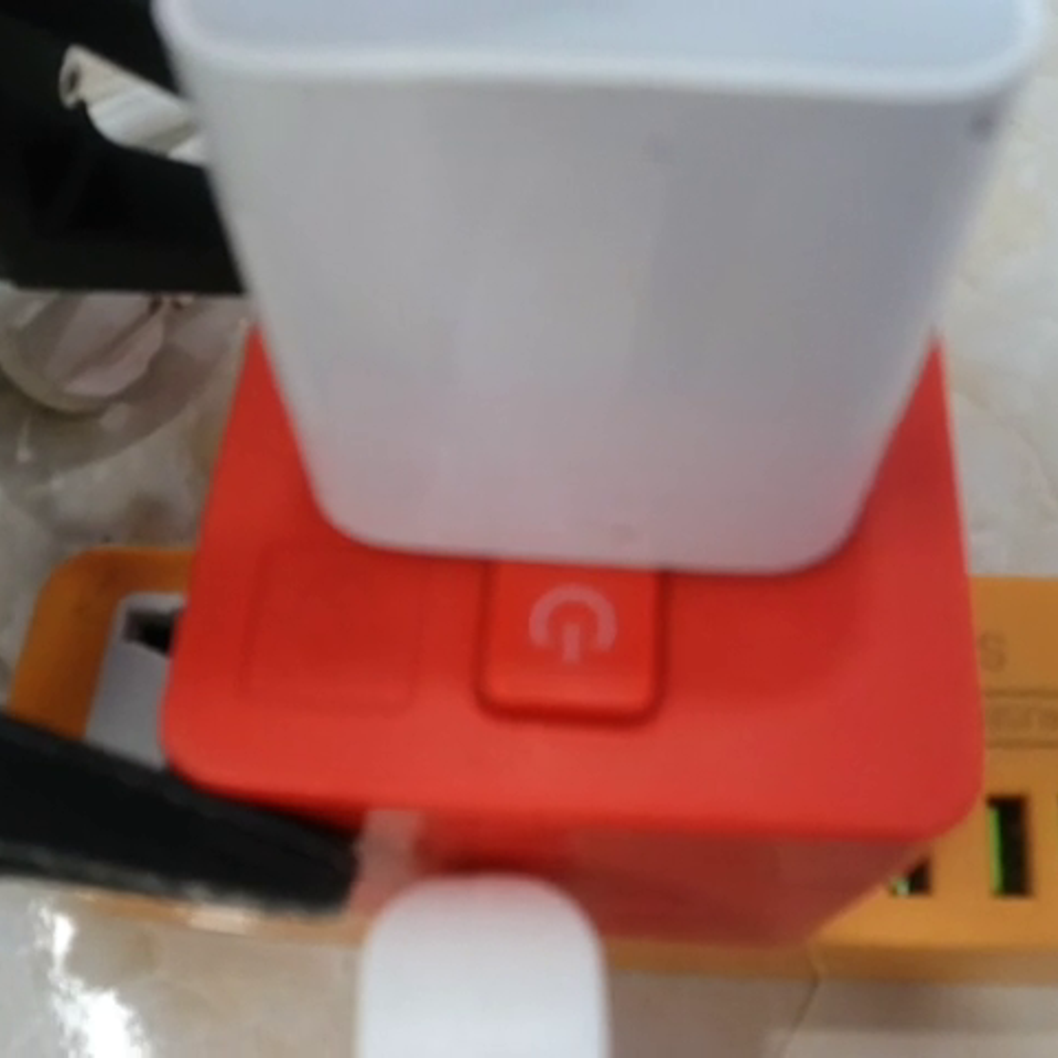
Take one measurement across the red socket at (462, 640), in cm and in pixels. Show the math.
True size: about 5.6 cm
Edges: (181, 633), (972, 653)
Size in the image = sqrt((972 - 181)^2 + (653 - 633)^2) = 791 px
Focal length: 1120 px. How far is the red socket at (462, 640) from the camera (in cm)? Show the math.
Depth = focal length * true size / size in the image = 1120 * 5.6 / 791 = 7.9 cm
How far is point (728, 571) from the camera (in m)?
0.077
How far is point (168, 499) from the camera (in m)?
0.202
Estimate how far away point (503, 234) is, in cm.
5.3
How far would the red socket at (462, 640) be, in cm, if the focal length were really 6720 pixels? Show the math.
Depth = focal length * true size / size in the image = 6720 * 5.6 / 791 = 47.6 cm
